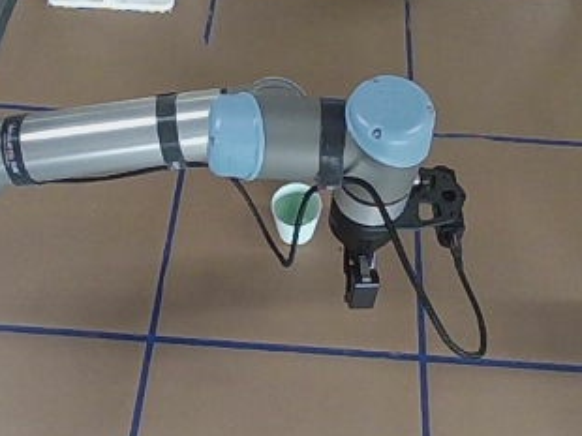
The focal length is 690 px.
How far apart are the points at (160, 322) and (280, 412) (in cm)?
22.1
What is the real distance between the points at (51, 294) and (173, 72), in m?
0.470
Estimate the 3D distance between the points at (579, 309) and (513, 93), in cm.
42.2
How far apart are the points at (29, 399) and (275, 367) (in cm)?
34.8
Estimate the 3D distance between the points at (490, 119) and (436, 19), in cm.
25.7
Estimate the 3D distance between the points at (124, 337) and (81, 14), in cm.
68.7
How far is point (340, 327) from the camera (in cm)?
103.2
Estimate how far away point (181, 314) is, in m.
1.044
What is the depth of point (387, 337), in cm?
102.4
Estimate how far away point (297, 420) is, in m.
0.957
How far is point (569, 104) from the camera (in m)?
1.274
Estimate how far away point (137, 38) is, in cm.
136.4
